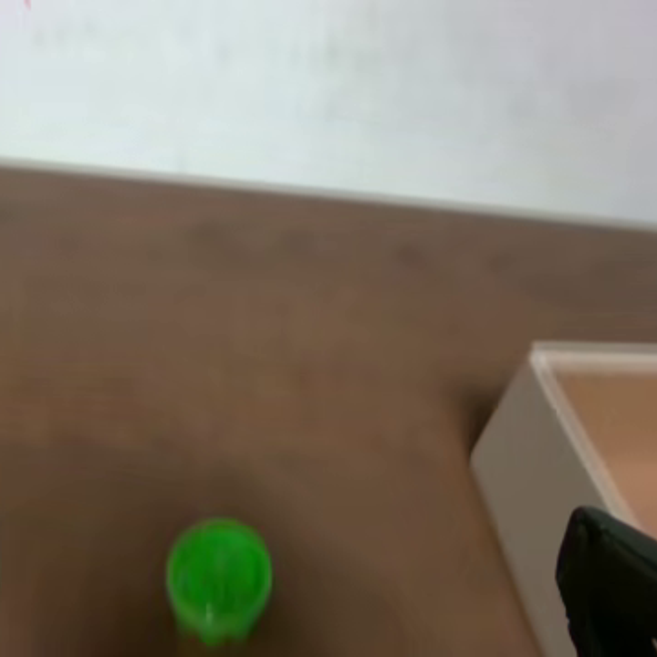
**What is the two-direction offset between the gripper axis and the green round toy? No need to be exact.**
left by 25 millimeters / down by 162 millimeters

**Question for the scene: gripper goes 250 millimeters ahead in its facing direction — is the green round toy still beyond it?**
no

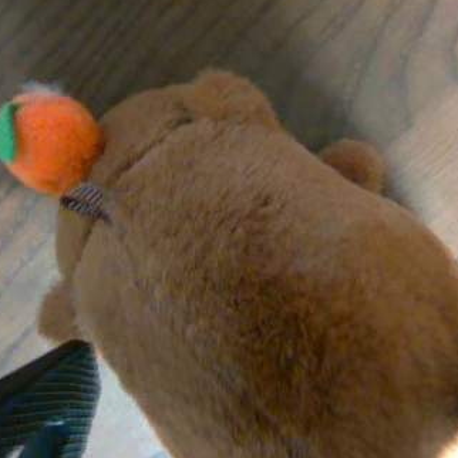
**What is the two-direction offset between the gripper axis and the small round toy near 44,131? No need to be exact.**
left by 48 millimeters / up by 48 millimeters

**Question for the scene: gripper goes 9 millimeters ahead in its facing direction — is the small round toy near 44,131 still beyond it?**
yes

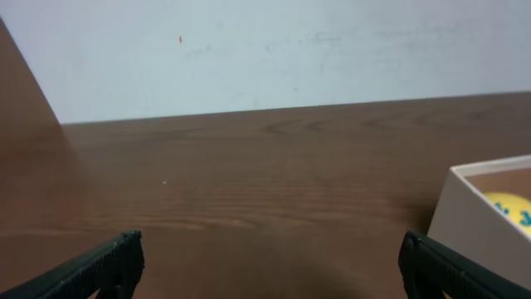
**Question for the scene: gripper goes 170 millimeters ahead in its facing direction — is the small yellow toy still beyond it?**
no

